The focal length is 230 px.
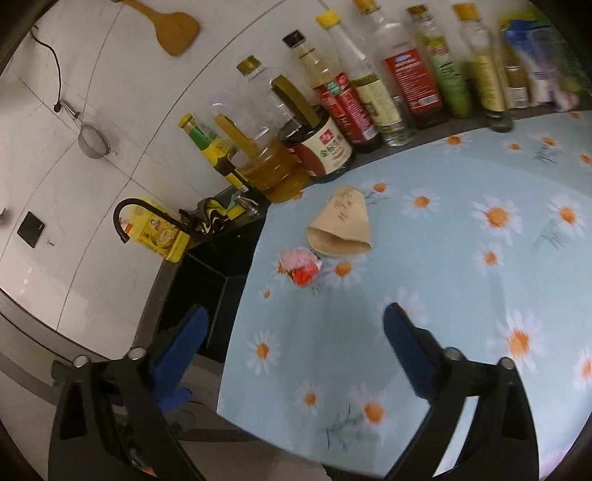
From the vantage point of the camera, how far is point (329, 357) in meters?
0.228

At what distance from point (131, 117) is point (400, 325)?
70.5 cm

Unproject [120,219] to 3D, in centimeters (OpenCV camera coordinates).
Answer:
(-56.7, -8.6, 58.8)

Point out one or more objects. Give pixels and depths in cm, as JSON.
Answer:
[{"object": "cup", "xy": [342, 229], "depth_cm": 25.7}, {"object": "wrappers", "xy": [300, 267], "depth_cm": 28.3}]

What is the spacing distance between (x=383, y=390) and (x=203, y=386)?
1.018 ft

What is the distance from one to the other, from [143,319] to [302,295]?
2.027 ft

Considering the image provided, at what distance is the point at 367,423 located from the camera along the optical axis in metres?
0.159

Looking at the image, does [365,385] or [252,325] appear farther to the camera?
[252,325]

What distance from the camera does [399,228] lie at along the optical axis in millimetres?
257

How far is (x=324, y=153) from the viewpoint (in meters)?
0.350

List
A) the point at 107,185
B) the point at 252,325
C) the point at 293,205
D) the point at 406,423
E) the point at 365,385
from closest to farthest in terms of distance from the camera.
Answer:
the point at 406,423
the point at 365,385
the point at 252,325
the point at 293,205
the point at 107,185

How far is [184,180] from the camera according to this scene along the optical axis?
626 mm

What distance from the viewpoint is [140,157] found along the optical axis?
55.9 centimetres

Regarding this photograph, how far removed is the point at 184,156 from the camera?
541 mm

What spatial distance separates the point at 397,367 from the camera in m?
0.176

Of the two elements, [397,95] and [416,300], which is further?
[397,95]

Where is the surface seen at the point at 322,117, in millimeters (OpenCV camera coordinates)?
(48, -207, 325)
